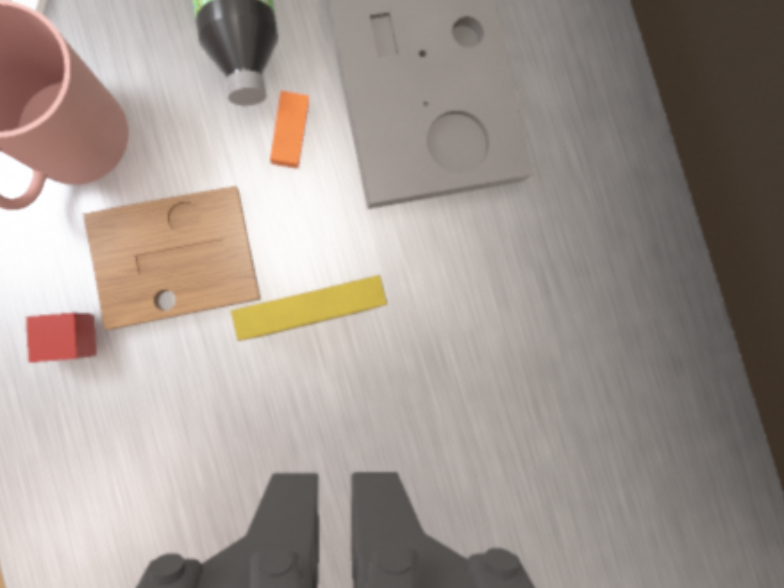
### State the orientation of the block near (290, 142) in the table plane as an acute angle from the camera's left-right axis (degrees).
82

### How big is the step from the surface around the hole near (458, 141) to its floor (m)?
0.007

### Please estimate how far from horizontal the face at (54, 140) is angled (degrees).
90

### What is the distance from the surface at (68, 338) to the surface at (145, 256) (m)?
0.083

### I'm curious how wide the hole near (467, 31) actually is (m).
0.027

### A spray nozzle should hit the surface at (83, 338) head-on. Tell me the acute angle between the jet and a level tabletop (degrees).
2

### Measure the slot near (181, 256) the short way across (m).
0.015

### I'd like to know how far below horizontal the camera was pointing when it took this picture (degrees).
79

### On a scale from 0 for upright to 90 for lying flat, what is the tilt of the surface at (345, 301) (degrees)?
90

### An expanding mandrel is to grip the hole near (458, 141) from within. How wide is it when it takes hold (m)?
0.053

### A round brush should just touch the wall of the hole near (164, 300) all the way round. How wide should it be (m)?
0.017

